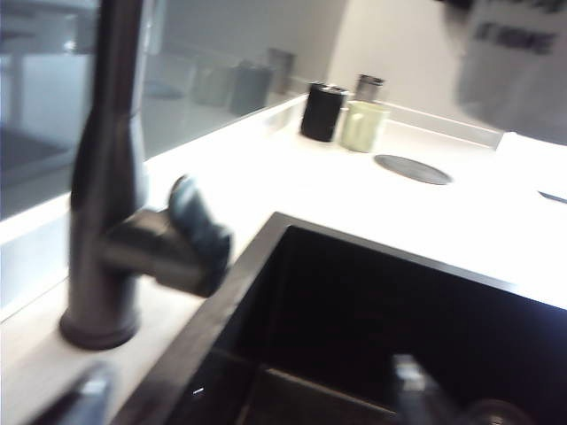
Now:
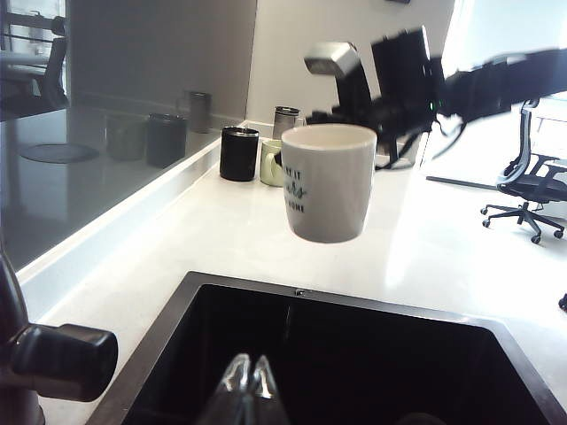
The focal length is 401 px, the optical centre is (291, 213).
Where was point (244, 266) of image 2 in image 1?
[329, 218]
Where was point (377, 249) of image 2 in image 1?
[469, 225]
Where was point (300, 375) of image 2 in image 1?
[377, 339]
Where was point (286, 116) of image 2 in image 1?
[370, 85]
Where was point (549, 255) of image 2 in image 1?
out of view
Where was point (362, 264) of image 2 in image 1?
[454, 237]
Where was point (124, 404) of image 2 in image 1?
[219, 319]
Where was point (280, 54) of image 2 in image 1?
[372, 18]
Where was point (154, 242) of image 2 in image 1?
[237, 180]
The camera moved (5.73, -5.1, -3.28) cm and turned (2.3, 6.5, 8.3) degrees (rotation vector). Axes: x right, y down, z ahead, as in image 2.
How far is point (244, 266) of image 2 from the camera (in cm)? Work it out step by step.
Match in image 1: (329, 218)
Lens distortion: small
Without the rotation = (329, 218) rotated by (-2.3, -6.5, -8.3) degrees = (285, 232)
Parallax in x = 285 − 244 = 41 px
Pixels from centre = 285 − 291 = -6 px
Depth = (focal length × move right − pixels from centre × move ahead) ÷ parallax = (401 × 5.73 − (-6) × (-3.28)) ÷ 41 = (2297.73 − 19.68) ÷ 41 = 2278.05 ÷ 41 = 55.6 cm
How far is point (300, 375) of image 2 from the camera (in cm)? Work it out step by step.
Match in image 1: (377, 339)
Lens distortion: small
Without the rotation = (377, 339) rotated by (-2.3, -6.5, -8.3) degrees = (349, 344)
Parallax in x = 349 − 300 = 49 px
Pixels from centre = 349 − 291 = 58 px
Depth = (focal length × move right − pixels from centre × move ahead) ÷ parallax = (401 × 5.73 − 58 × (-3.28)) ÷ 49 = (2297.73 − (-190.24)) ÷ 49 = 2487.97 ÷ 49 = 50.8 cm
